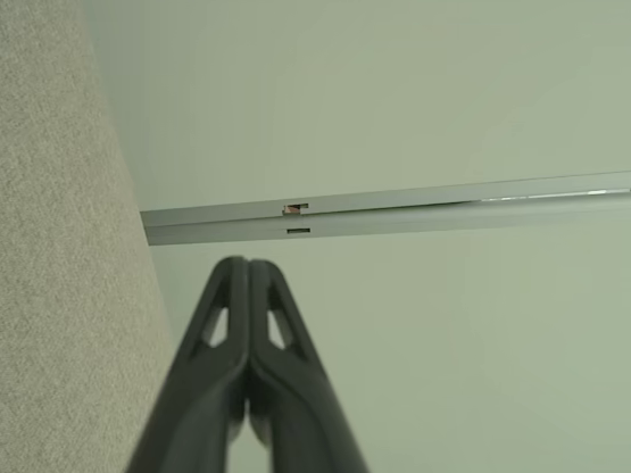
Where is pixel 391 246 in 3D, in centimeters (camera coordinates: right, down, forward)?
(10.5, 1.5, 82.1)

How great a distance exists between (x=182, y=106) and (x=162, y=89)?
34 mm

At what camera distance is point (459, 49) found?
27.27 inches

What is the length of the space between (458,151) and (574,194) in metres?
0.176

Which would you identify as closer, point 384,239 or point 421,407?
point 384,239

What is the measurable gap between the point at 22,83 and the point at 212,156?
482 millimetres

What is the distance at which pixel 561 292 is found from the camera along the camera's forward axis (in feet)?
2.906

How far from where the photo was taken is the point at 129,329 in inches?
14.39

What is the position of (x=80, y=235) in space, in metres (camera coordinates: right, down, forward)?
(-0.133, 0.000, 0.299)

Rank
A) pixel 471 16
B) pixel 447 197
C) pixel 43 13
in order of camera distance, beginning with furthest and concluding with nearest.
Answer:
pixel 447 197, pixel 471 16, pixel 43 13

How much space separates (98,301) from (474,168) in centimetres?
58.2

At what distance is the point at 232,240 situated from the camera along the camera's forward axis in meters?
0.796

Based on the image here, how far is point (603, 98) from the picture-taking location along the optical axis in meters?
0.740

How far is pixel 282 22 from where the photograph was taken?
649mm

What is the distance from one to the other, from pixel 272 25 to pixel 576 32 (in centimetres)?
35.1

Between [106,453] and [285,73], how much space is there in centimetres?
50.5

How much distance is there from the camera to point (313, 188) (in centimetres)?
76.0

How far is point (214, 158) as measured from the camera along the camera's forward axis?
28.82 inches

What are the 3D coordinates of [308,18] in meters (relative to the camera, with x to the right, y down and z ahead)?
(-0.010, -0.249, 0.651)

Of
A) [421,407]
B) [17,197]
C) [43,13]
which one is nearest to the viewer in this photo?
[17,197]

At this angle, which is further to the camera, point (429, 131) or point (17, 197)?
point (429, 131)

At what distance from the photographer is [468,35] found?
0.685 metres

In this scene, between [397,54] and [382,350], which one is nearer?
[397,54]
